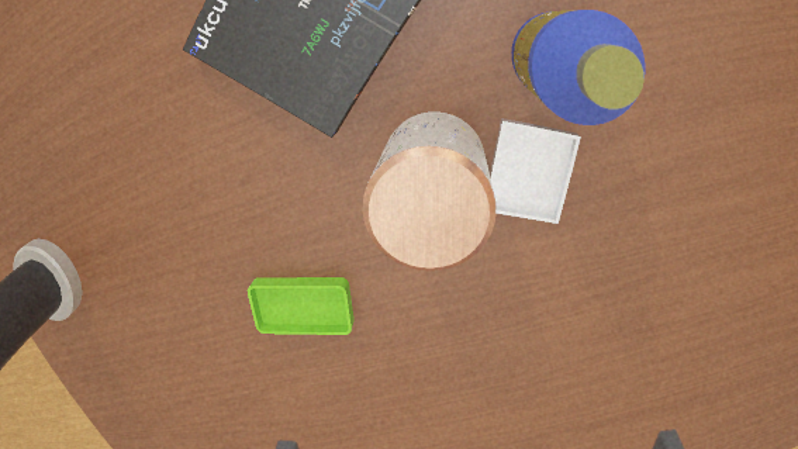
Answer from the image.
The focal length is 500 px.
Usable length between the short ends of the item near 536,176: 6 centimeters
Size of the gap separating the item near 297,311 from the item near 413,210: 9 centimeters
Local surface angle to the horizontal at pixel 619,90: 0 deg
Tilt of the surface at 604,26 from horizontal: 55 deg
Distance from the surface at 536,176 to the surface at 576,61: 15 centimeters
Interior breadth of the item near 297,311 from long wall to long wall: 4 centimeters
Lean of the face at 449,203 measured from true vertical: 90 deg
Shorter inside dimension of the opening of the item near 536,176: 5 centimeters
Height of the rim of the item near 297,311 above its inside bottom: 1 centimeter
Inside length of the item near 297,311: 8 centimeters
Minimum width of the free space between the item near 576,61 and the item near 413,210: 5 centimeters
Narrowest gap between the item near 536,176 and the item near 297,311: 13 centimeters
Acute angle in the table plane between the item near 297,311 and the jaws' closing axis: 1 deg
